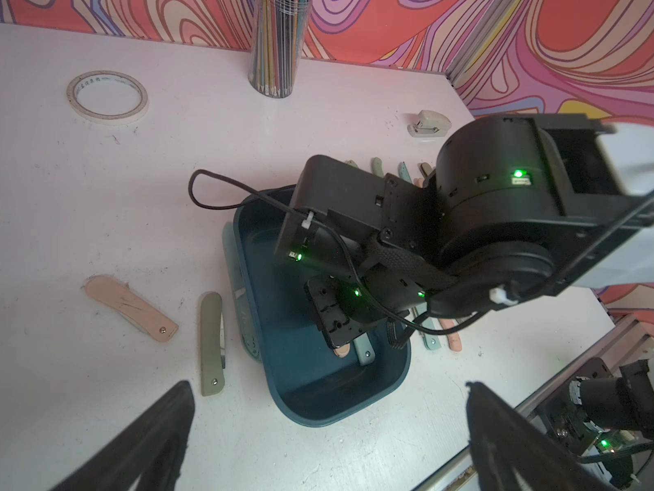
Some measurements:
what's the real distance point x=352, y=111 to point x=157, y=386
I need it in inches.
21 in
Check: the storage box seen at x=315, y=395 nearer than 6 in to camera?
no
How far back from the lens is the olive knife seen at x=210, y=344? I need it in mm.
295 mm
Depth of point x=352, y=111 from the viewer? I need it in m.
0.56 m
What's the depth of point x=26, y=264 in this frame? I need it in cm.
27 cm
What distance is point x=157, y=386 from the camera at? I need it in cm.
27 cm
